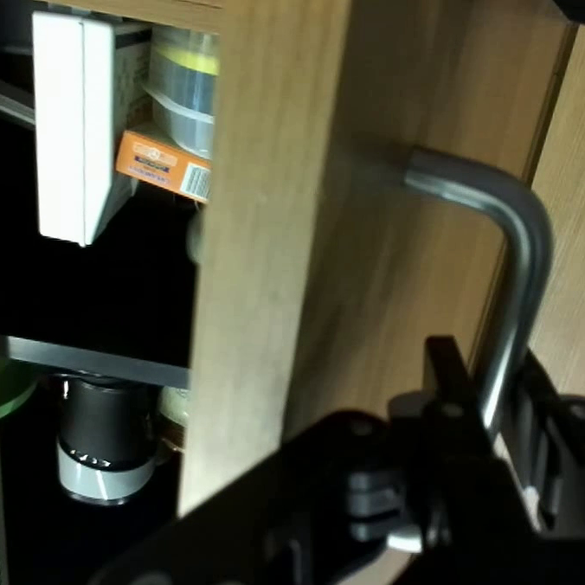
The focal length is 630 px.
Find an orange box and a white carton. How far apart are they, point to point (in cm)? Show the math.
Orange box: pixel (162, 163), depth ≈ 57.9 cm
White carton: pixel (62, 129), depth ≈ 54.8 cm
Difference across the image ≈ 7.9 cm
Depth difference = 57.9 - 54.8 = 3.1 cm
Straight-line distance = √(difference across the image² + depth difference²) = √(7.9² + 3.1²) = 8.5 cm
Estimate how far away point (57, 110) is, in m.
0.54
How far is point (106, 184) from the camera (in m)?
0.57
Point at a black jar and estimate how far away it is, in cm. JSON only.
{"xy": [106, 423], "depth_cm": 67.2}
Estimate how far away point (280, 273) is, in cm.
10.8
